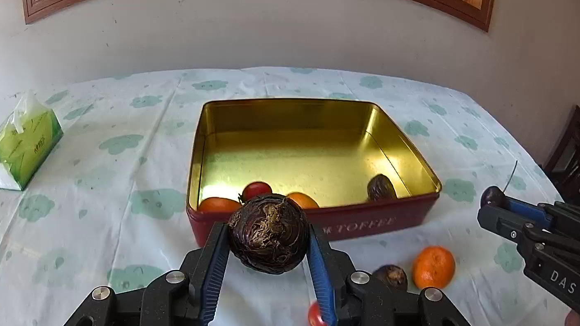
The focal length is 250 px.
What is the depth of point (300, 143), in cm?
32.8
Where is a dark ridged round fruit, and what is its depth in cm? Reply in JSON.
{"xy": [268, 238], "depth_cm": 10.3}
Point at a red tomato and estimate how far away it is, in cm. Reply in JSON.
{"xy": [314, 318], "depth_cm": 14.7}
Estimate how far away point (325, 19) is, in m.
0.572
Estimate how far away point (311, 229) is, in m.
0.112
